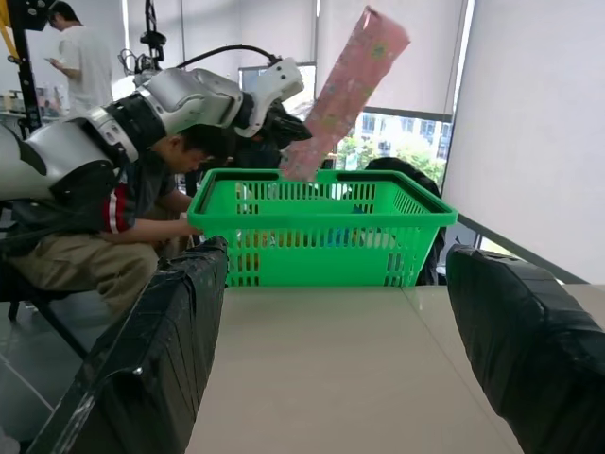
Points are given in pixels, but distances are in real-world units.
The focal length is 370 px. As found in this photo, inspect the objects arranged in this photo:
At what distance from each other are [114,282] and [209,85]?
0.783m

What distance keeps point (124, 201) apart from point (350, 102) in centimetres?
73.9

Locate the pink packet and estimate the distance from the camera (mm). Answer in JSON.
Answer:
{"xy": [346, 86], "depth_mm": 482}

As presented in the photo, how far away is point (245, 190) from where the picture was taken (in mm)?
791

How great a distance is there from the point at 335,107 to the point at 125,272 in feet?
2.557

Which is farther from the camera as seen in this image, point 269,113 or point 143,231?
point 143,231

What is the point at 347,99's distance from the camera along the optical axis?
0.495 metres

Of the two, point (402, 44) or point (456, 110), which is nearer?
point (402, 44)

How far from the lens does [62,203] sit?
35.3 centimetres

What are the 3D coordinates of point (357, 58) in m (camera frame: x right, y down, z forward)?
(0.073, -0.208, 0.460)

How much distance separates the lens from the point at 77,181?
1.126 ft

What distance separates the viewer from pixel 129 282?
1.010 meters

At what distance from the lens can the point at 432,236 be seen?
0.579 metres

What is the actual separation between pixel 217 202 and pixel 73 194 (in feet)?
1.337

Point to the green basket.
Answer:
[321,225]

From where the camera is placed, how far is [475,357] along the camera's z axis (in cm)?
8.4

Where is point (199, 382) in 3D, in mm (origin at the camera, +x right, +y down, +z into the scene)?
(-20, 31, 75)

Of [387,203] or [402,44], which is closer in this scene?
[402,44]

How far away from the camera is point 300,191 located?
31.84 inches
